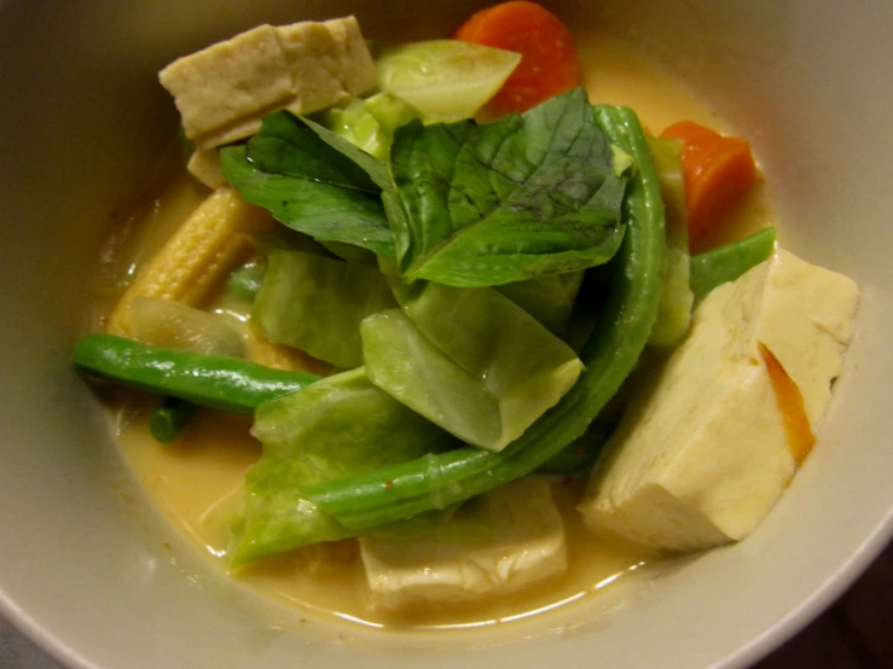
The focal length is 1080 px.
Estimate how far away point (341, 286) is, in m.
0.160
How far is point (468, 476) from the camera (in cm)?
14.6
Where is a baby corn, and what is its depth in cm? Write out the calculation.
Position in the image: (196, 255)
Edge pixels: (108, 330), (253, 205)
Apparent span = sqrt((253 - 108)^2 + (330 - 205)^2) = 191 px
Actual span: about 3.0 cm
Depth = focal length * actual span / apparent span = 1080 * 3.0 / 191 = 17.0 cm
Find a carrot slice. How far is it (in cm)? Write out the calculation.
Position in the image: (712, 178)
Edge pixels: (703, 249), (709, 128)
Apparent span = sqrt((709 - 703)^2 + (249 - 128)^2) = 121 px
Actual span: about 2.0 cm
Depth = focal length * actual span / apparent span = 1080 * 2.0 / 121 = 17.9 cm
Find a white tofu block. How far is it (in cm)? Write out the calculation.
Position in the image: (724, 411)
Edge pixels: (632, 539), (825, 271)
Apparent span = sqrt((825 - 632)^2 + (539 - 271)^2) = 330 px
Actual span: about 4.4 cm
Depth = focal length * actual span / apparent span = 1080 * 4.4 / 330 = 14.4 cm
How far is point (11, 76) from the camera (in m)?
0.152
